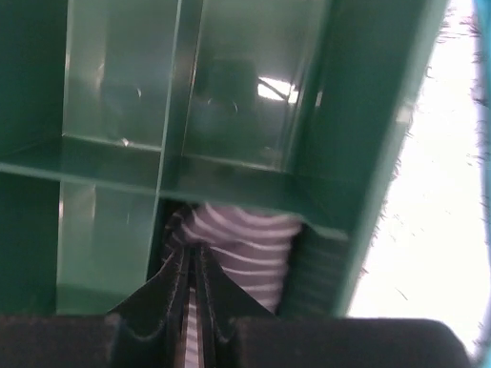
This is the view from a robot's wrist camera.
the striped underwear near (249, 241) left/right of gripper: right
